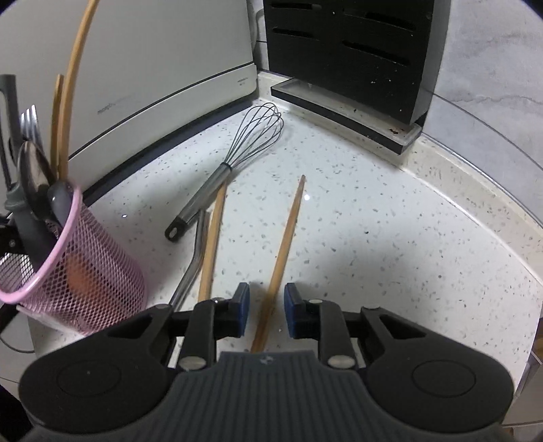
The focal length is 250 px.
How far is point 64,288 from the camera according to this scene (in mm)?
104

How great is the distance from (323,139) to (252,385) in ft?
0.879

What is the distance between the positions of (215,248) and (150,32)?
0.753 feet

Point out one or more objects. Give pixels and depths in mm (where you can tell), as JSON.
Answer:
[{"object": "black slotted knife block", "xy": [345, 51], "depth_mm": 159}, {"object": "wire whisk", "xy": [234, 159]}, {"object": "bent steel handle", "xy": [195, 259], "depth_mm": 195}, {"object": "white appliance", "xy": [152, 68], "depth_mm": 211}, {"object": "speckled white countertop", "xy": [373, 238], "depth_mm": 195}, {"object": "wooden chopstick", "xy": [281, 258], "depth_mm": 192}]

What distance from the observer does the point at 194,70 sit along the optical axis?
0.807 ft

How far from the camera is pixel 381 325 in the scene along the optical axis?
2.96 inches

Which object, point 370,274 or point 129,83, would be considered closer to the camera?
point 370,274

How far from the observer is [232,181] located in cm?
24.5

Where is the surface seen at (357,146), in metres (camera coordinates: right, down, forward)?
(0.098, -0.094, 0.261)

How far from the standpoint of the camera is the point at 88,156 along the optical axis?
0.723ft

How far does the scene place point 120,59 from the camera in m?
0.180

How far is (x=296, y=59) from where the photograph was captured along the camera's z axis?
20.1 cm

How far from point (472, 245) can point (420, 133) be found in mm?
115

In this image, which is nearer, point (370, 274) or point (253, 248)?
point (370, 274)

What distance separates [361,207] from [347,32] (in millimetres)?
149

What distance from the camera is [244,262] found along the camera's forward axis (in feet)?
0.638

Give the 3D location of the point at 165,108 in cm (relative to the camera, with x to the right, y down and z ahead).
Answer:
(-11.9, -14.1, 25.5)
